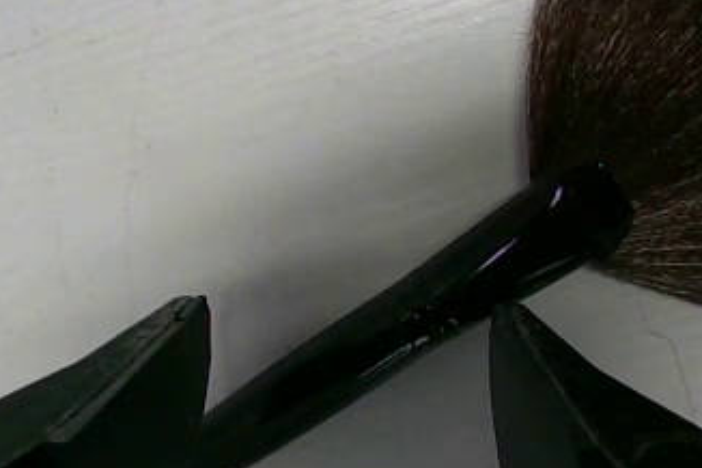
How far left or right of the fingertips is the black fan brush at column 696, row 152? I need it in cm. Right: 5.9 centimeters.
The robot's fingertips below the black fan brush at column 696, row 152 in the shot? Yes.
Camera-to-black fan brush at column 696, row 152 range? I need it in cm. 14.1 centimeters.
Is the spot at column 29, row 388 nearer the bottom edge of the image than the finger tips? Yes.
